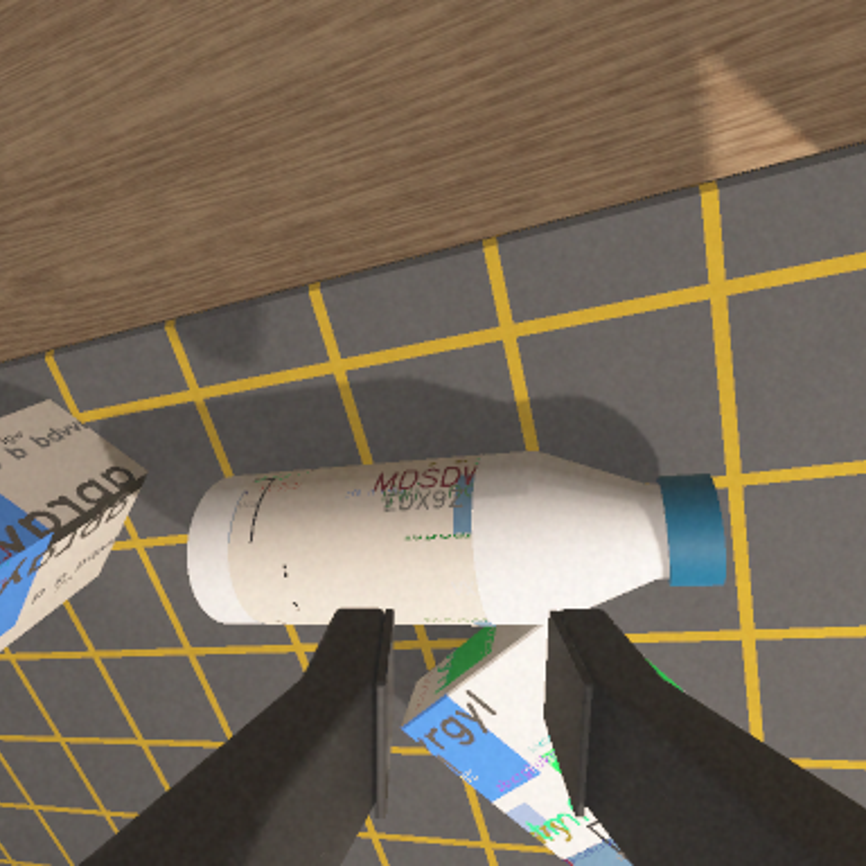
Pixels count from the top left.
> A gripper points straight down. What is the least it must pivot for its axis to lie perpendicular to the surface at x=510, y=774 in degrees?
0°
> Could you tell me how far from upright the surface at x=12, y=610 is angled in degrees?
0°
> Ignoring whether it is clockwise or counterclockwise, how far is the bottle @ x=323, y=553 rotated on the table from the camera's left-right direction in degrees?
12°
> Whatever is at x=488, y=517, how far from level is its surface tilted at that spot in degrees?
44°
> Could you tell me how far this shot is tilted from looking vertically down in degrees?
27°
